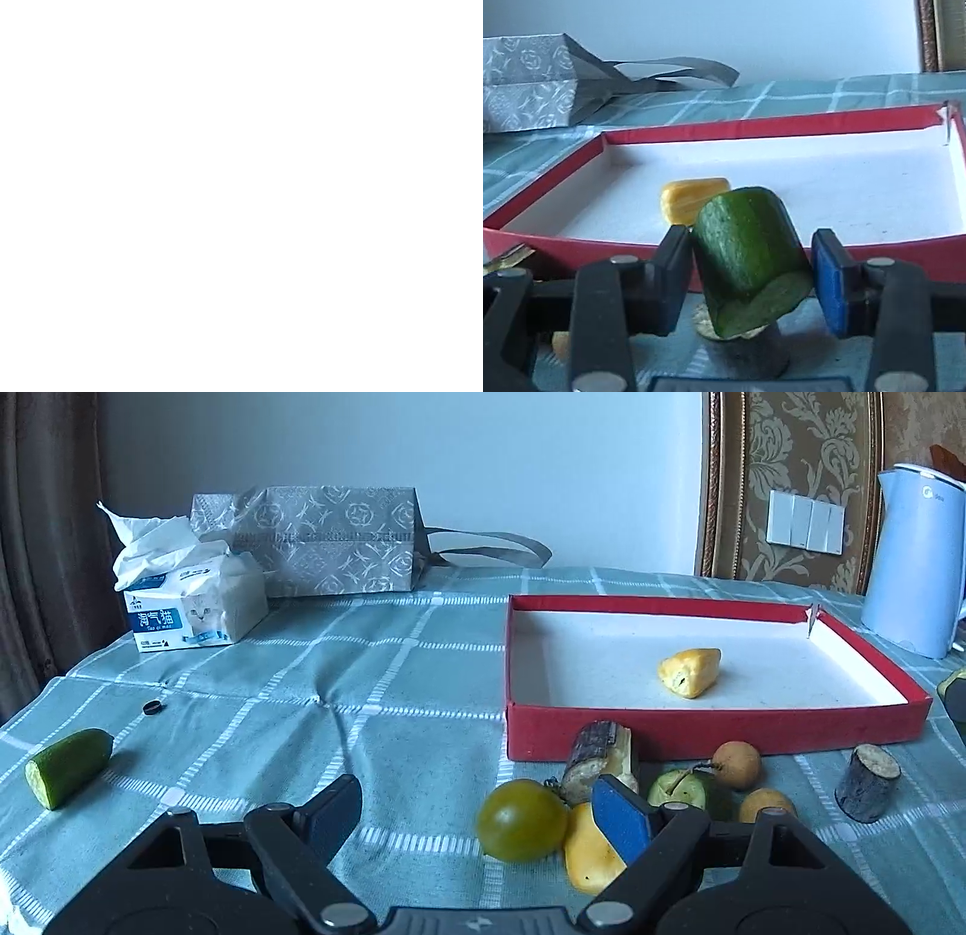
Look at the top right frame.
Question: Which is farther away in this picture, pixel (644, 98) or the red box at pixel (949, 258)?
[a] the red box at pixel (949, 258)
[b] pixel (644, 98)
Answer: b

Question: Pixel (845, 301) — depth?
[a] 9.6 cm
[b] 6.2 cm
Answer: a

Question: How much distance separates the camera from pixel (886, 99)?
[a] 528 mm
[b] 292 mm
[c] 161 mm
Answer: a

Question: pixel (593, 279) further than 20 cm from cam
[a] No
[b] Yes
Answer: a

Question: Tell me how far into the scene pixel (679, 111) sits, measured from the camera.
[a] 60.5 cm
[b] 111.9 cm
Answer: a

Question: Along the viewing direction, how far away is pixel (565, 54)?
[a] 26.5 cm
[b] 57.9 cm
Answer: b

